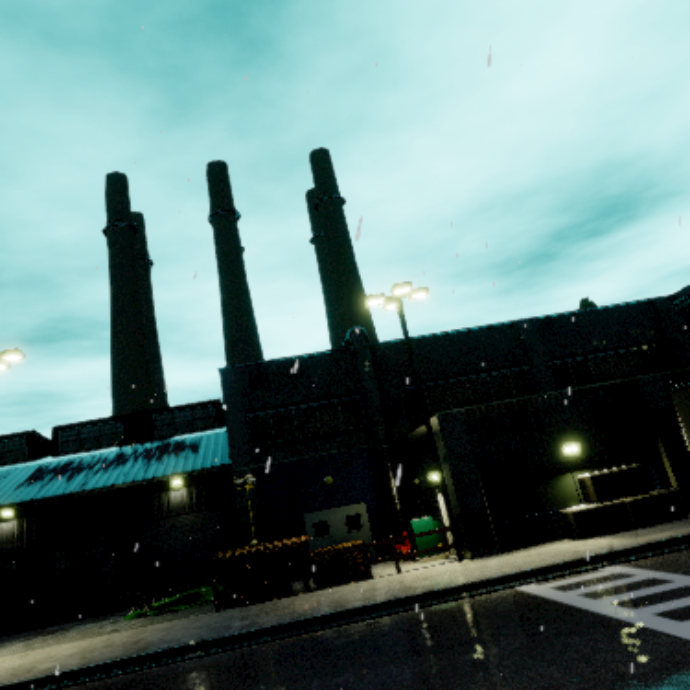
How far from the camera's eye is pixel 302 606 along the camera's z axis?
17915 millimetres

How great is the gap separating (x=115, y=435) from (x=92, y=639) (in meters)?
20.6

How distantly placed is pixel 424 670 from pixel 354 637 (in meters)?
3.81

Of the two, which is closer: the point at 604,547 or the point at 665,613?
the point at 665,613

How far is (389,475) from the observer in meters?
28.1

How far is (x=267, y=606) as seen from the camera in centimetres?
1927

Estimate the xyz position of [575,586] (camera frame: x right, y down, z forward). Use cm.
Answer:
(544, 574, 1491)

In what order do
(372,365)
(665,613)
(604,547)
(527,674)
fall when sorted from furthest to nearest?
(372,365) > (604,547) > (665,613) > (527,674)

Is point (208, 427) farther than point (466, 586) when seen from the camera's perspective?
Yes

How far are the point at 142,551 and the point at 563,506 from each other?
77.5 ft

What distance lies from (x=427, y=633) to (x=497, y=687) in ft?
13.6

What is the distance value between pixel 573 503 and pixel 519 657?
13.1 meters

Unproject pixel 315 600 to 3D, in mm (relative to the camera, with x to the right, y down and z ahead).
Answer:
(-966, 7722, 18520)

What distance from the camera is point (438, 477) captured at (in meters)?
21.6

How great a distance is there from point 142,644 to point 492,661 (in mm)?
10576

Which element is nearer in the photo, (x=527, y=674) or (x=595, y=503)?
(x=527, y=674)

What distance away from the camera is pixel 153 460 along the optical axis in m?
32.0

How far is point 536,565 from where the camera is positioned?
17.0m

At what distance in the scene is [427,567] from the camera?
21.2 metres

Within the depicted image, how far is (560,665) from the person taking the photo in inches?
371

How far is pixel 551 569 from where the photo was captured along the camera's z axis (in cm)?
1672

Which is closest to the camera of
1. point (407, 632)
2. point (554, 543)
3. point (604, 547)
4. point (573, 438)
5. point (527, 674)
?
point (527, 674)

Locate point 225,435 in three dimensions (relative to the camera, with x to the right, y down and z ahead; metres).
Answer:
(-7.22, 5.34, 35.22)
